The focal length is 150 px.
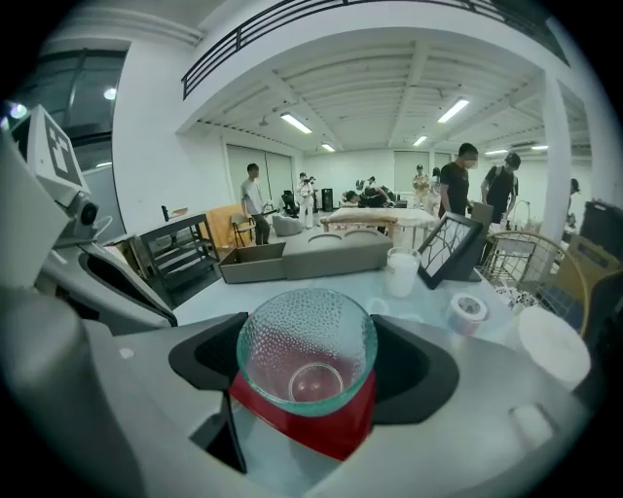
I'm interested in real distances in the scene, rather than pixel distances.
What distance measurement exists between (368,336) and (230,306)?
0.880ft

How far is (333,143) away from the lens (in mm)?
4410

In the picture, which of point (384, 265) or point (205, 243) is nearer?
point (384, 265)

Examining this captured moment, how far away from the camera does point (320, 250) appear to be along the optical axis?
0.296 metres

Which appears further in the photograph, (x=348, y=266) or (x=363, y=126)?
(x=363, y=126)

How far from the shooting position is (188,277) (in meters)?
1.373

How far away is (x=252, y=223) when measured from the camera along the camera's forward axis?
352.6 centimetres

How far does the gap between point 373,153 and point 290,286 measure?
577.3 cm

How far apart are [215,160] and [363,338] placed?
3941 mm

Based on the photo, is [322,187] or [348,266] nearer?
[348,266]

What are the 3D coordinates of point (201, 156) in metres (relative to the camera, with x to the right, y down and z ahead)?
(-2.272, -1.889, 2.382)

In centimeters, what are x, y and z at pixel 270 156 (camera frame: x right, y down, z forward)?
(-133.0, -296.8, 431.9)

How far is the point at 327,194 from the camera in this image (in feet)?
17.432

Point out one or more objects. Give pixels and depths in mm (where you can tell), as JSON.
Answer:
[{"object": "red tray", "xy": [335, 427]}, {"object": "cup", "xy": [307, 349], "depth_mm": 75}]

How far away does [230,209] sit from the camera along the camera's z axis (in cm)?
311.1

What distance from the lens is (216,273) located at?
171.5 centimetres

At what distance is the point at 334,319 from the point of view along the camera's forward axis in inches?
3.11
